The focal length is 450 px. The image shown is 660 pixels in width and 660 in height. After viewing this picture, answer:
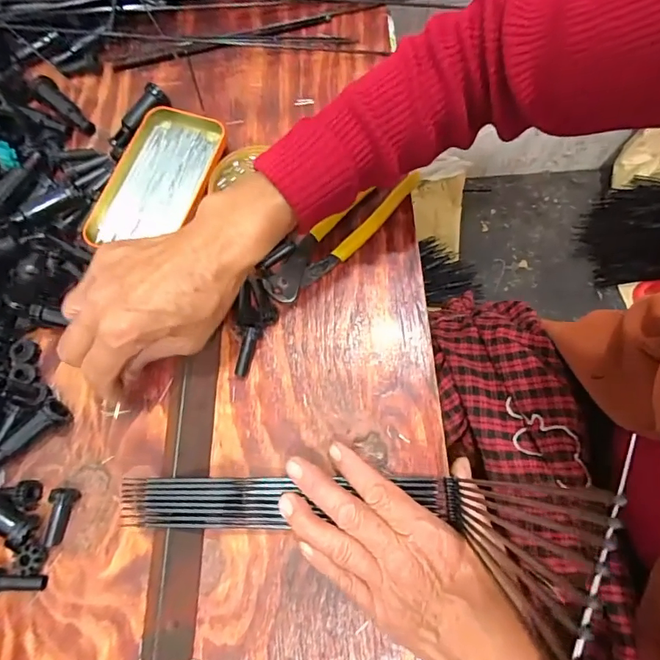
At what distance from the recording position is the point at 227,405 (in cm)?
34.7

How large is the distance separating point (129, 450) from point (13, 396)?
0.094 meters

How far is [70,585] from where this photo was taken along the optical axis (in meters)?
0.314

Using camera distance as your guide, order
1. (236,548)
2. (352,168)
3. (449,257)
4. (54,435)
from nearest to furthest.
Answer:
(352,168), (236,548), (54,435), (449,257)

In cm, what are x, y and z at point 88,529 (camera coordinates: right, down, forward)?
(-17.3, 14.3, 32.6)

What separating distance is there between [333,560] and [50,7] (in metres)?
0.536

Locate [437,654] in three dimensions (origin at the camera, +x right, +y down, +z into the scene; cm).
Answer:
(6.5, 19.7, 26.7)

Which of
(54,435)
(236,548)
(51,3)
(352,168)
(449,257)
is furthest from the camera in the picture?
(449,257)

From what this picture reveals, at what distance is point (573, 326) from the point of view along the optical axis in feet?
1.729

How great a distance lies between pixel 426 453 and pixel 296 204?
0.199 meters

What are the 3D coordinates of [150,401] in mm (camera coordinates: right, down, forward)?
(-138, 56, 352)

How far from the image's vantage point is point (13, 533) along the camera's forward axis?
1.005 feet

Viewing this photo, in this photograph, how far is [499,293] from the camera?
115.2cm

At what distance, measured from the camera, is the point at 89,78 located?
45.4 centimetres

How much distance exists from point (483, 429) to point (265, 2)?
1.633 feet

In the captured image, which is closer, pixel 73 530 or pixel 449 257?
pixel 73 530

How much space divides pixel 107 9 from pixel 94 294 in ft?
1.077

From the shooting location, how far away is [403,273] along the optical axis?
37.6cm

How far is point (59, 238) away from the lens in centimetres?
38.6

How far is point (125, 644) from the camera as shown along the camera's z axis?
30.1cm

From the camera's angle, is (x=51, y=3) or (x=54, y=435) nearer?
(x=54, y=435)

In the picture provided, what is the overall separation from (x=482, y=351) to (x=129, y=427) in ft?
1.300
